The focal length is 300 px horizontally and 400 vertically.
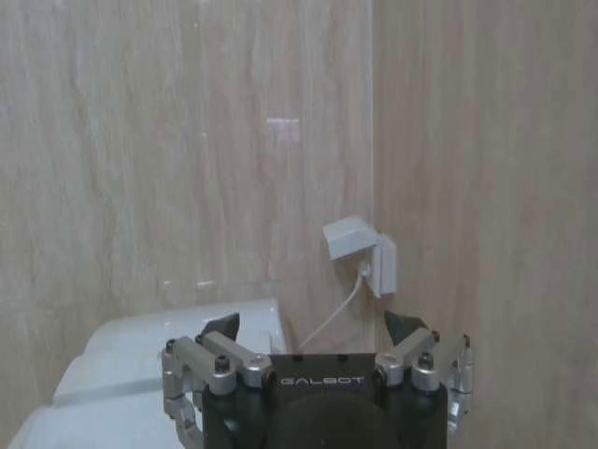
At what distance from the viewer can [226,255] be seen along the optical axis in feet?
2.594

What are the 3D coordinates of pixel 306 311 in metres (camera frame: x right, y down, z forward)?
(0.014, 0.172, 0.832)

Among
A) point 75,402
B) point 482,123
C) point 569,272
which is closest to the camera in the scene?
point 569,272

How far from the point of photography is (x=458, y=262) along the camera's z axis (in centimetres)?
46.9

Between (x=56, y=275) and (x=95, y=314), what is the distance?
4.61 inches

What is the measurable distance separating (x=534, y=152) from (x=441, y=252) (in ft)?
0.672

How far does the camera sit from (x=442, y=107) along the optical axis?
0.494 m

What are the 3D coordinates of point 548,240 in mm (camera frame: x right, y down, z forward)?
(266, 10, 319)

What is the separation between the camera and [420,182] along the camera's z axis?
56.5 cm

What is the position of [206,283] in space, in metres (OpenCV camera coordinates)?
(-0.250, 0.109, 0.796)

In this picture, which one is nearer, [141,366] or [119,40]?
[141,366]

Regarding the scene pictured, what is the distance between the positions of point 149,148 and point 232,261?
0.289 meters

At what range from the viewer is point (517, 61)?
1.145ft

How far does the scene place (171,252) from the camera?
77.4 centimetres

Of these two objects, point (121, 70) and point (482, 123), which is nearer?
point (482, 123)

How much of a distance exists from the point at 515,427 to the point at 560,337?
12.0 centimetres

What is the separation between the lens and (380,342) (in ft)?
2.696

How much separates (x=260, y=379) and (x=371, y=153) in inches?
28.09

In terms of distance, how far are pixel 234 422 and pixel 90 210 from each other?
2.611 ft

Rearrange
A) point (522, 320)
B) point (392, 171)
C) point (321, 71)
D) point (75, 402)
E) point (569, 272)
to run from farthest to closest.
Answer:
point (321, 71)
point (392, 171)
point (75, 402)
point (522, 320)
point (569, 272)

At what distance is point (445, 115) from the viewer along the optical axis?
19.15 inches

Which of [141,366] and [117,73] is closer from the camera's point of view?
[141,366]

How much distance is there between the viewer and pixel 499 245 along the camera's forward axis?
385mm
